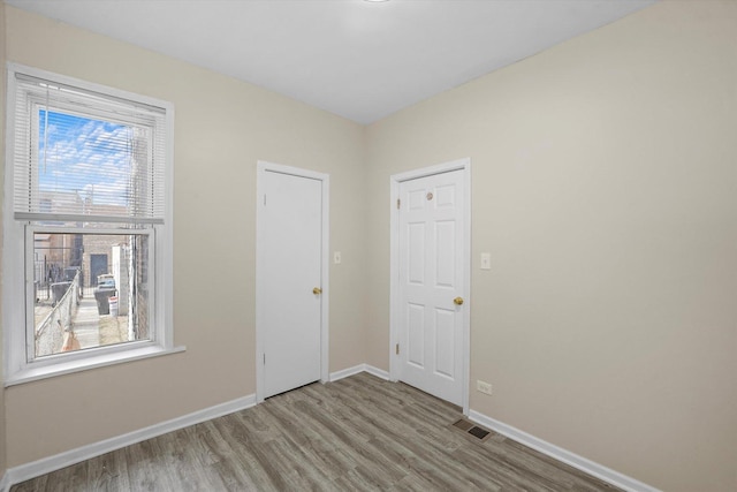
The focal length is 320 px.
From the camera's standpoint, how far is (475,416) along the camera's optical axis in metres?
2.56

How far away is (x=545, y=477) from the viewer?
1926mm

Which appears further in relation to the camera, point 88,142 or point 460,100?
point 460,100

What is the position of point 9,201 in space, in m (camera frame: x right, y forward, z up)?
(-2.05, 1.83, 0.26)

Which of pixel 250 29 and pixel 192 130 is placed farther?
pixel 192 130

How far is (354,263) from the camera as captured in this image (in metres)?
3.53

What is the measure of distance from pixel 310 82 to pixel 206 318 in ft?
6.95

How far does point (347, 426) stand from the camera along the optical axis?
8.07ft

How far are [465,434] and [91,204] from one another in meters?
3.05

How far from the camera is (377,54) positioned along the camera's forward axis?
231 cm

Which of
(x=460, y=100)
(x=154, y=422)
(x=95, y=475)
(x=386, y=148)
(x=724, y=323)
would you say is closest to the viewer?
(x=724, y=323)

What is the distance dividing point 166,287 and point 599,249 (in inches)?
115

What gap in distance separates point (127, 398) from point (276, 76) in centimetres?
262

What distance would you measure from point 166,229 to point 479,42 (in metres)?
2.56

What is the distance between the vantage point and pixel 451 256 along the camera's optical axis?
9.27 ft

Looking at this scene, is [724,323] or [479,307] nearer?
[724,323]

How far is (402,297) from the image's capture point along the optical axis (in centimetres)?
326

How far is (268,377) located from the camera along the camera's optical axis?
2.88 meters

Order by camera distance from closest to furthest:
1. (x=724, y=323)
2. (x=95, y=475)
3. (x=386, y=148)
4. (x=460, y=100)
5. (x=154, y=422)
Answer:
1. (x=724, y=323)
2. (x=95, y=475)
3. (x=154, y=422)
4. (x=460, y=100)
5. (x=386, y=148)

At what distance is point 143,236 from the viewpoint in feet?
7.72

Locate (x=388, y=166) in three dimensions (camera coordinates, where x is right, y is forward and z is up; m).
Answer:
(0.21, 3.36, 0.83)

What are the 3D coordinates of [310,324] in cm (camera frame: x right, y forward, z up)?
(-58, 319, -78)

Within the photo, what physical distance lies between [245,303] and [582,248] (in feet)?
8.38
